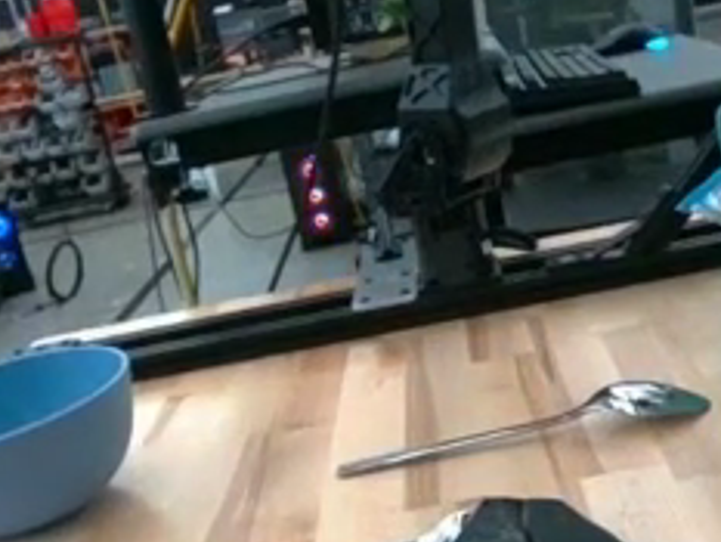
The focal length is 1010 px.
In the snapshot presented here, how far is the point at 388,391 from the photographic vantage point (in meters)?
0.624

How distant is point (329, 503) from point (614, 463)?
14.4 centimetres

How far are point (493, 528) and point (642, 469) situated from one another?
1.310ft

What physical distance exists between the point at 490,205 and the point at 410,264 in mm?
79

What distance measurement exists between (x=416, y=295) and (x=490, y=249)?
0.232ft

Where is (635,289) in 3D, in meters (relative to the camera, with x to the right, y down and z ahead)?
(0.196, 0.014, 0.702)

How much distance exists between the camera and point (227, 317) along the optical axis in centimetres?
79.9

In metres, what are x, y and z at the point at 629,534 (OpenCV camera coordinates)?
(0.116, 0.113, 0.417)

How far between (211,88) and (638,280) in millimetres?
793

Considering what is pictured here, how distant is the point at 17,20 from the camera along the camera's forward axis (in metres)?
4.854

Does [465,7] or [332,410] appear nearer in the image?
[332,410]

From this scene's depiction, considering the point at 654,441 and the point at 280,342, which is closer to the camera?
the point at 654,441

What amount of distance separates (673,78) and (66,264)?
3.558 m

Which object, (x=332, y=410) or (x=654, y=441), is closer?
(x=654, y=441)

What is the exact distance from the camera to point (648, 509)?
43.1 centimetres

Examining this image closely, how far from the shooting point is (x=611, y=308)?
67.9 cm

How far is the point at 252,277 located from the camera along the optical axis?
3.412 m

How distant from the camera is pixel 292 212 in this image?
4.083 meters

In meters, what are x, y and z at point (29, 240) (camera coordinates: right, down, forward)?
(-1.519, -0.132, 4.762)

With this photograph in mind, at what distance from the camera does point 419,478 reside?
1.666ft

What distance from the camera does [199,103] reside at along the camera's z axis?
1.255m

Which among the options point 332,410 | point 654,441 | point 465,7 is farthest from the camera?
point 465,7

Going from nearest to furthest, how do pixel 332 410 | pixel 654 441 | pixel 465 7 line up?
pixel 654 441 < pixel 332 410 < pixel 465 7
